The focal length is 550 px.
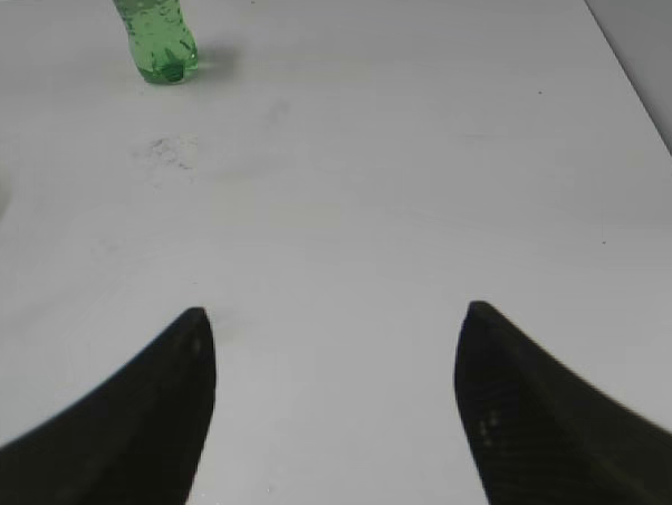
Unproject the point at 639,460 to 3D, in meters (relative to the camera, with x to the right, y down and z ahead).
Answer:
(0.037, 0.025, 0.067)

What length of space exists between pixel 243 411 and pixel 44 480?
292 millimetres

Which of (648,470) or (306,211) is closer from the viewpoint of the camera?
(648,470)

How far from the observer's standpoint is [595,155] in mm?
456

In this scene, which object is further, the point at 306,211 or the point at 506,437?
the point at 306,211

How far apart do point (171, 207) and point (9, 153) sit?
16.4cm

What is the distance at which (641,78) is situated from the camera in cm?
51.0

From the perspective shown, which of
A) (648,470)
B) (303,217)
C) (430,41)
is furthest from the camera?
(430,41)

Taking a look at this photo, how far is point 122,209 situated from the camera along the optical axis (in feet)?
1.445

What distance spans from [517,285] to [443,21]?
1.063 feet

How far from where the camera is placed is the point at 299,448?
0.330m

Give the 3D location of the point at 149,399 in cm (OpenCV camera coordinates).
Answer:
(-2.7, 2.2, 8.2)

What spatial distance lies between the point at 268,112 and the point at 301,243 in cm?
15.3

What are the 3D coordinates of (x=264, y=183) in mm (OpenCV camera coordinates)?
(-59, -57, 451)

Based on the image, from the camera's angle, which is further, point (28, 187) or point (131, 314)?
point (28, 187)

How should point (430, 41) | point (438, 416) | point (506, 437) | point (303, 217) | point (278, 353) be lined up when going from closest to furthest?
1. point (506, 437)
2. point (438, 416)
3. point (278, 353)
4. point (303, 217)
5. point (430, 41)

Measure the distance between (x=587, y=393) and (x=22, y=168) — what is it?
0.499 metres

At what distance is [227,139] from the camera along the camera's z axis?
19.01 inches

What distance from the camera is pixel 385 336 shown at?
1.210ft

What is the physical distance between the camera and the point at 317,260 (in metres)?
0.405

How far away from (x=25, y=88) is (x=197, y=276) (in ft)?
0.969

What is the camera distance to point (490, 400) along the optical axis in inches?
4.07

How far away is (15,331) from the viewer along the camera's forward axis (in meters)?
0.380
